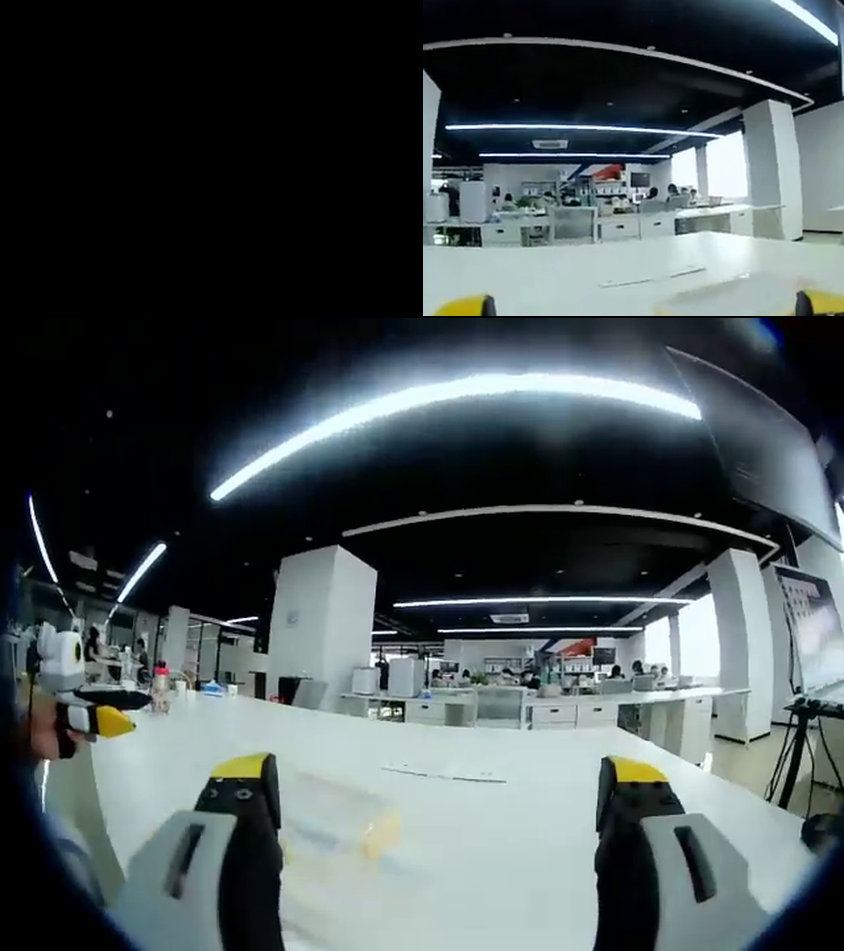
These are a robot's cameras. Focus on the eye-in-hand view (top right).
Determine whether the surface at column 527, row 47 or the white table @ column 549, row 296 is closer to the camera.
The white table @ column 549, row 296.
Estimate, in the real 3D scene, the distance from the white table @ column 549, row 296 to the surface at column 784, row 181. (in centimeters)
465.3 centimeters.
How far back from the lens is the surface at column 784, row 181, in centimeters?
414.4 centimeters.
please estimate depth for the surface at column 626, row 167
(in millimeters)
6186 millimeters.
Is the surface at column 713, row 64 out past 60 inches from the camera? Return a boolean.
True
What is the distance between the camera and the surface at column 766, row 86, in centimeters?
414.3 centimeters.
